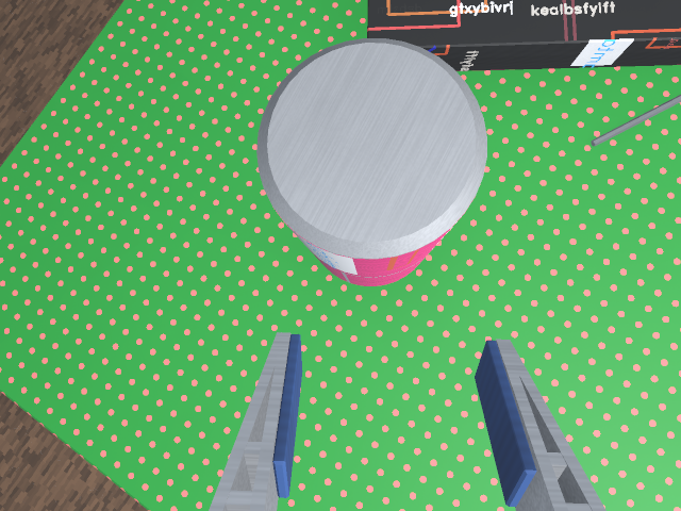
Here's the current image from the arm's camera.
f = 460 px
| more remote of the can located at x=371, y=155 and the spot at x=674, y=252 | the spot at x=674, y=252 |
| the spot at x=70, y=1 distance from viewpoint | 49.4 inches |
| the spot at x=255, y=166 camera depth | 10.1 inches |
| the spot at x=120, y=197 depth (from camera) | 10.3 inches |
